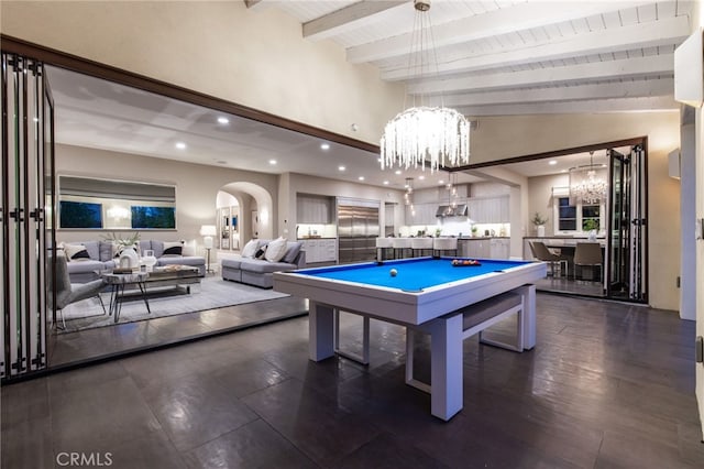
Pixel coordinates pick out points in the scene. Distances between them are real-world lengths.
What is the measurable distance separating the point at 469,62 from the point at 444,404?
4.21 m

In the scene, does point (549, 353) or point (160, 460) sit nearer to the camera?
point (160, 460)

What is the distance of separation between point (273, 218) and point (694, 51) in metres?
9.14

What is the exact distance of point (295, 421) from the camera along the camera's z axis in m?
1.98

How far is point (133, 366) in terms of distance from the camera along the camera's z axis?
9.18 ft

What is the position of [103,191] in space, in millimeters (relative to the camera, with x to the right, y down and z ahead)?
(-5657, -991, 7367)

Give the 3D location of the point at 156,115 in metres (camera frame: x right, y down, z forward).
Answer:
(-2.91, -1.78, 4.82)

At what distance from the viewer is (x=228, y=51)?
3.48 metres

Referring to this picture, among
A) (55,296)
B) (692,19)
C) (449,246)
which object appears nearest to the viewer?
(692,19)

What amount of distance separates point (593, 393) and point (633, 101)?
4696mm

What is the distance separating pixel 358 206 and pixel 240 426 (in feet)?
32.7

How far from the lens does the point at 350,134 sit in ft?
16.1

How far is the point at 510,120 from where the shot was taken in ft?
21.1

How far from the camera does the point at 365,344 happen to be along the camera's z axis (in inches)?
111

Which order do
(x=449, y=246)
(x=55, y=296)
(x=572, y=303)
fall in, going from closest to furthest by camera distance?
(x=55, y=296)
(x=572, y=303)
(x=449, y=246)

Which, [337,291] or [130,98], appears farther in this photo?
[130,98]

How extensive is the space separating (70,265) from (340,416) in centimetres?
617

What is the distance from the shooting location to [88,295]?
3.89 metres

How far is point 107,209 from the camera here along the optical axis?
7449 mm

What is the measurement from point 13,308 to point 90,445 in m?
1.47

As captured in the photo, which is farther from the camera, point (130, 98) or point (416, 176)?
point (416, 176)

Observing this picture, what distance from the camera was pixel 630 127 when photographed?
17.1ft

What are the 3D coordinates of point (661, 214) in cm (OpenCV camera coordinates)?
(467, -31, 488)
